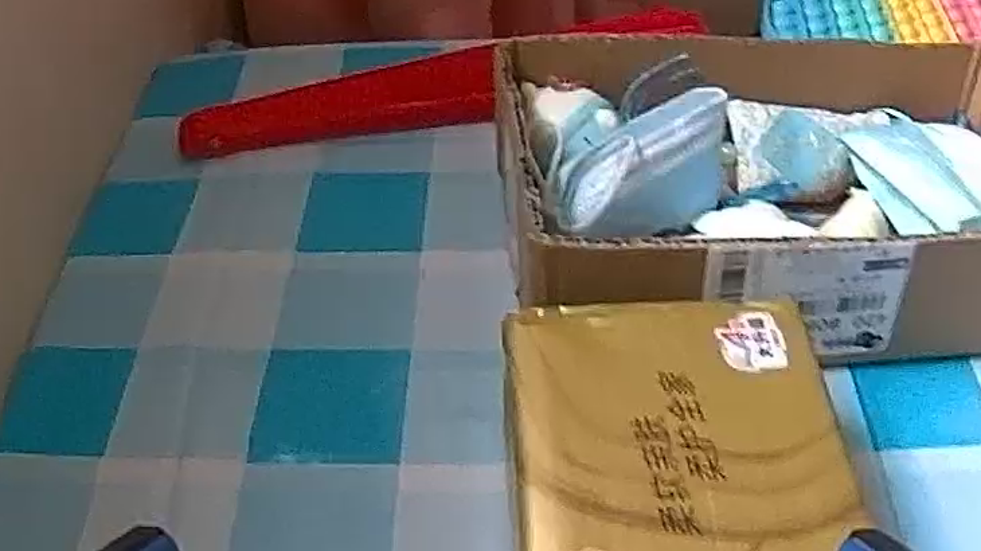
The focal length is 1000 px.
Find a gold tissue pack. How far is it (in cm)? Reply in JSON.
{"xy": [673, 515], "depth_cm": 25.4}
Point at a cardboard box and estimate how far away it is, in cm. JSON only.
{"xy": [804, 288], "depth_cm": 33.8}
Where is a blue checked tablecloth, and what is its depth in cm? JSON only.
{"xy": [253, 364], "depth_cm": 38.1}
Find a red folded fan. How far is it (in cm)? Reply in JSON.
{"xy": [383, 104], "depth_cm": 49.0}
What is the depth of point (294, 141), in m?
0.49
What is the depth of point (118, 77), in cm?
49.7
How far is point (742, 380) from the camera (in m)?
0.29
